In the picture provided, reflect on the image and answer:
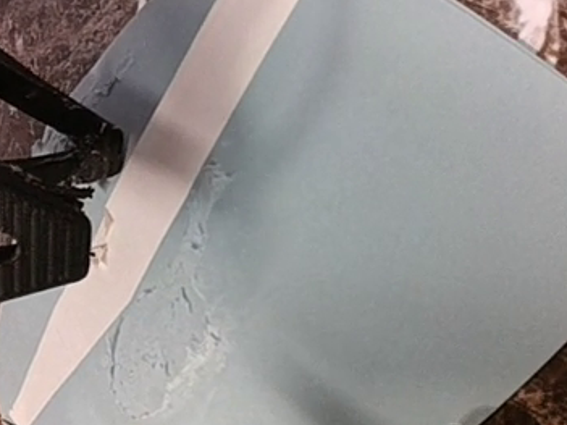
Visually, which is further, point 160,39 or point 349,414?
point 160,39

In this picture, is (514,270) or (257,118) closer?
(514,270)

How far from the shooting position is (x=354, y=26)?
116 millimetres

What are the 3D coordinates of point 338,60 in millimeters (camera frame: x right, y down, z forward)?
(12, -33, 118)

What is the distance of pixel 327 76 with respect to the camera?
12.0 centimetres

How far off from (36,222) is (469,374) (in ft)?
0.292

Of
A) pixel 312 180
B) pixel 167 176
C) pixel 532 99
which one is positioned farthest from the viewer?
pixel 167 176

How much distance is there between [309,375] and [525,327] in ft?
0.156

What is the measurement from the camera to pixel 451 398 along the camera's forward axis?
9.8 centimetres

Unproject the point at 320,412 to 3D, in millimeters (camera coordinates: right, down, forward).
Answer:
(8, 43, 114)

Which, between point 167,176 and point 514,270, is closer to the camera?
point 514,270

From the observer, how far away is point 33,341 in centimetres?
18.8

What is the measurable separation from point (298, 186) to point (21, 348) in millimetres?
140

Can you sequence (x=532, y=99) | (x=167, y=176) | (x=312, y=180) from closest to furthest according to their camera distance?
(x=532, y=99) → (x=312, y=180) → (x=167, y=176)

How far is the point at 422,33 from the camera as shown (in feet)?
0.350

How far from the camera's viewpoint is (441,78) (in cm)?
10.4

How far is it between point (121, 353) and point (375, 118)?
9.9 cm

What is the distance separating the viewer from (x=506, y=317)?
0.093 m

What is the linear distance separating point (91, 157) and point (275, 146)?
6.0 centimetres

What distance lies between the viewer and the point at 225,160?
5.33 inches

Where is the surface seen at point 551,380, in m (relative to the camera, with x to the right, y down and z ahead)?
(0.047, 0.030, 0.088)

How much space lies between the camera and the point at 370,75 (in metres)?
0.113

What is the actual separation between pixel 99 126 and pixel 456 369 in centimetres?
11.2
